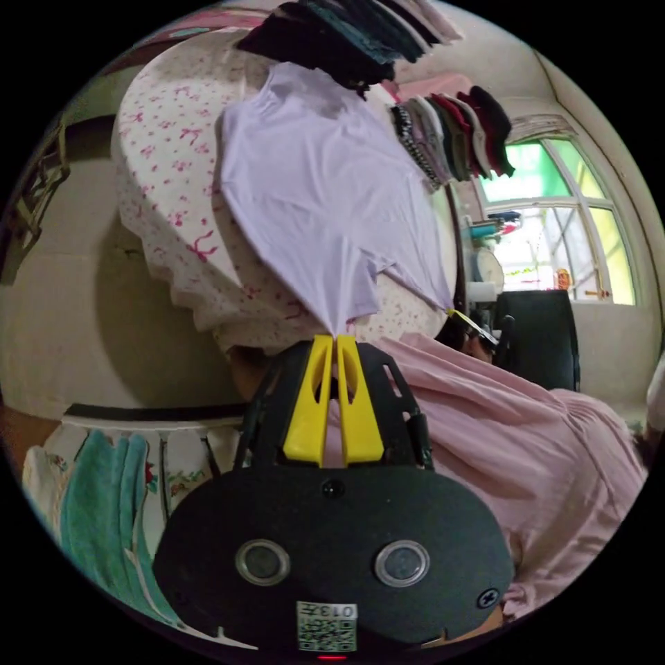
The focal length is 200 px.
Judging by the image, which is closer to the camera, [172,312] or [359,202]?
[359,202]

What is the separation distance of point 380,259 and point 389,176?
11.24 inches

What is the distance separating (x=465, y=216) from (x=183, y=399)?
2.217 meters

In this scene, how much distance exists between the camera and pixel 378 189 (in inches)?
14.18

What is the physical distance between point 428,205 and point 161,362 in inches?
53.71

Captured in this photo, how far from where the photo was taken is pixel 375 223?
347 millimetres

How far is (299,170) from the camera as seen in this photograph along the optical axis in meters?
0.221

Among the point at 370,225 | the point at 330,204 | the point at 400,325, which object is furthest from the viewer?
the point at 400,325

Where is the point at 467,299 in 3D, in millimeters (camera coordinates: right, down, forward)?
(752, -211, 946)

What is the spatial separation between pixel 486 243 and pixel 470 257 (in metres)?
0.480

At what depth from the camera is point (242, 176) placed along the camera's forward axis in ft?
0.552

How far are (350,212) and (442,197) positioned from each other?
3.044 feet

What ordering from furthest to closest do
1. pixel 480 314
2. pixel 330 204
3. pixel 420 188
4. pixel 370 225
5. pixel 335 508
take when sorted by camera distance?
1. pixel 480 314
2. pixel 420 188
3. pixel 370 225
4. pixel 330 204
5. pixel 335 508

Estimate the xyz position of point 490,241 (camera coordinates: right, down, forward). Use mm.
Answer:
(1311, -808, 1221)

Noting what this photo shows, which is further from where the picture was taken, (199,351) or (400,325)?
(199,351)

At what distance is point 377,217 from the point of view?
353 millimetres

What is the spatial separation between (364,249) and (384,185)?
229 millimetres

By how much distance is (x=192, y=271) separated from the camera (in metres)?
0.188

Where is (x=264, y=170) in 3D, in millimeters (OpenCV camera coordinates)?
(-92, -215, 187)

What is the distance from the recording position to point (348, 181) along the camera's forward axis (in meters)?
0.292

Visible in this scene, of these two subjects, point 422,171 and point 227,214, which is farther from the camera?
point 422,171

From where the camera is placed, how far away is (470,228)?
4.045 feet

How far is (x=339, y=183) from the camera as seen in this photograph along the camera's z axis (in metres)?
0.276
